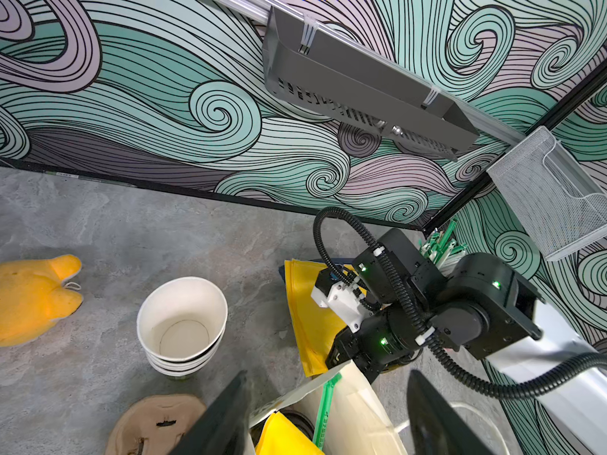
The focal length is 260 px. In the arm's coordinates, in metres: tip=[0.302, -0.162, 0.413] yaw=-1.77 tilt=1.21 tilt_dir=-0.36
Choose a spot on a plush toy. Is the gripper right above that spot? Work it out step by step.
Plush toy: at (29, 302)
Spot straight below the gripper: (212, 449)
Offset right in the picture ≈ -0.264 m
Offset up in the picture ≈ 0.129 m
Picture right, in the arm's axes = (cos(yaw), sin(yaw)) = (cos(-1.77), sin(-1.77)) = (-0.198, -0.980)
Picture up, in the arm's axes = (-sin(yaw), cos(yaw)) = (0.980, -0.198)
Move = offset right · picture right + offset up · picture up = -0.264 · (-0.198, -0.980) + 0.129 · (0.980, -0.198) = (0.179, 0.233) m
Goal = tip + move = (0.302, -0.162) + (0.179, 0.233) = (0.481, 0.071) m
Distance to move = √(0.179² + 0.233²) = 0.294 m
Lined up (within 0.02 m)? 0.294 ≥ 0.02, so no
